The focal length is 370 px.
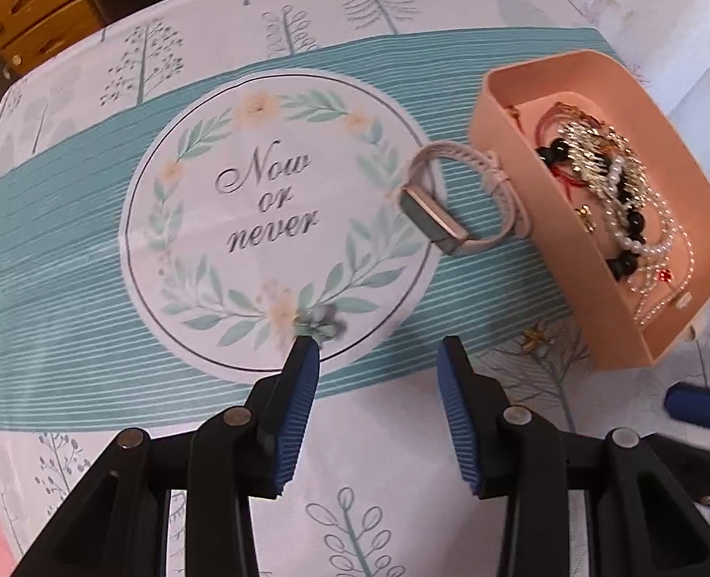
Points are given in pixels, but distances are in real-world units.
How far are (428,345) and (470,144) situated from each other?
4.93 inches

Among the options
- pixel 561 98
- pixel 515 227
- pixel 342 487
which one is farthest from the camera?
pixel 561 98

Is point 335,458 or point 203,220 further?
point 203,220

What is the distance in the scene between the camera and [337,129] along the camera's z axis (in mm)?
214

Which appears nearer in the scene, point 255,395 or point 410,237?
point 255,395

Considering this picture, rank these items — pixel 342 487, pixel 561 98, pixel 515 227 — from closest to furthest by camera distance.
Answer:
pixel 342 487 → pixel 515 227 → pixel 561 98

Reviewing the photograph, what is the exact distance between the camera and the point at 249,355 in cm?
18.7

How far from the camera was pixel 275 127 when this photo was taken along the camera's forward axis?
0.22m

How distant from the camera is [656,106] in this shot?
6.42 inches

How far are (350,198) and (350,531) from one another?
182mm

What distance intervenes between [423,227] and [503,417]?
0.425 ft

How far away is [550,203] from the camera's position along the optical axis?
16.2 centimetres

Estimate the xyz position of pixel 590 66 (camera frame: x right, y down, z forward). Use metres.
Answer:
(0.163, -0.151, 0.185)

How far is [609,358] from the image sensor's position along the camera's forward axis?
0.16 meters

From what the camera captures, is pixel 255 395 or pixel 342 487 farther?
pixel 342 487

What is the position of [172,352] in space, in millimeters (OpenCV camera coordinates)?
(-102, 38, 188)

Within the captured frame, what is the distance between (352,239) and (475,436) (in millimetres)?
139

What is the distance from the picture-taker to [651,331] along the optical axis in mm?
166

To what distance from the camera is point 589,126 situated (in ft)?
0.61

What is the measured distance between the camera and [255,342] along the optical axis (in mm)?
188

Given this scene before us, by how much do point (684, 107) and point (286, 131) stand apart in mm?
428

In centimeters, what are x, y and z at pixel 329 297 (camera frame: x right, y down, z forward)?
(-1.3, 0.5, 19.2)

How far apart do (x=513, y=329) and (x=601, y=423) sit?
82 millimetres
